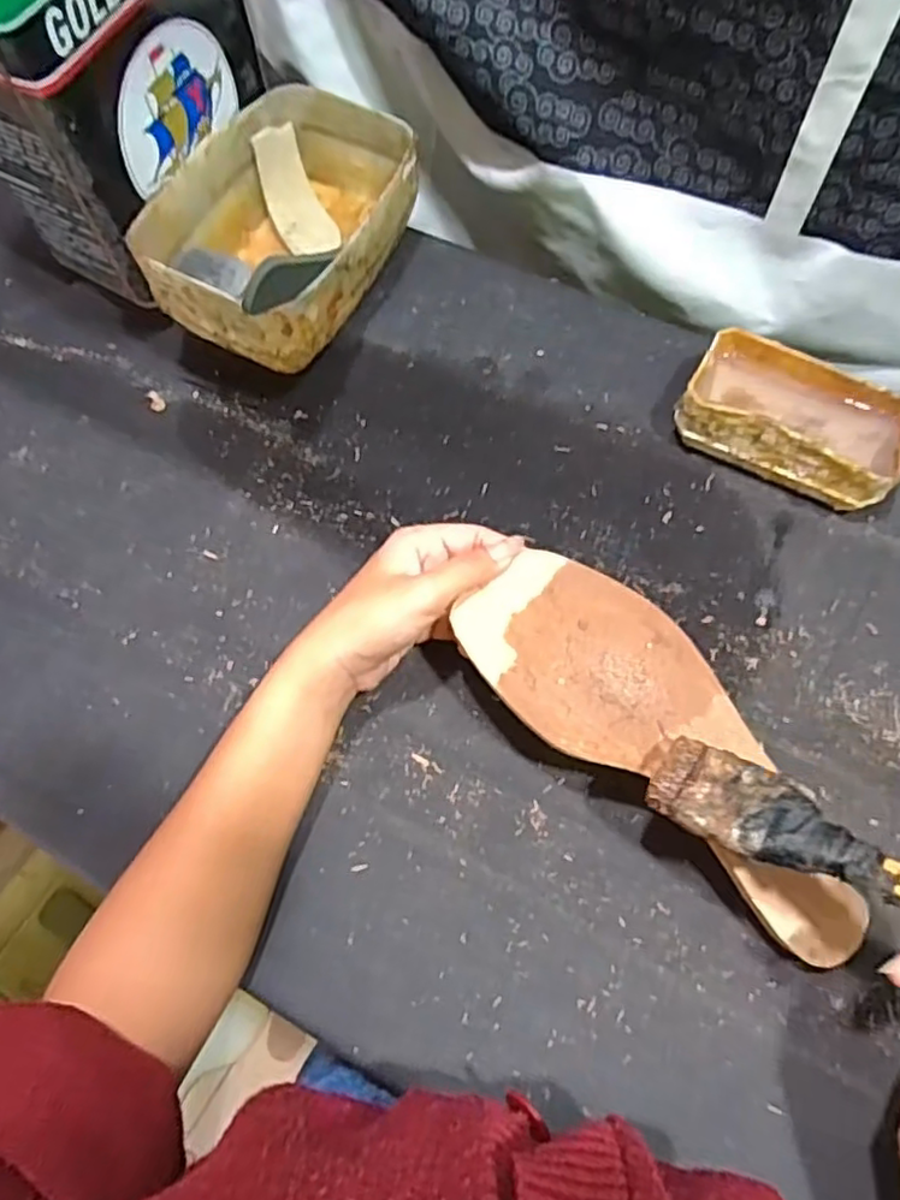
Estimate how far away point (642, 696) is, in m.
0.342
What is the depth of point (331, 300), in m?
0.442
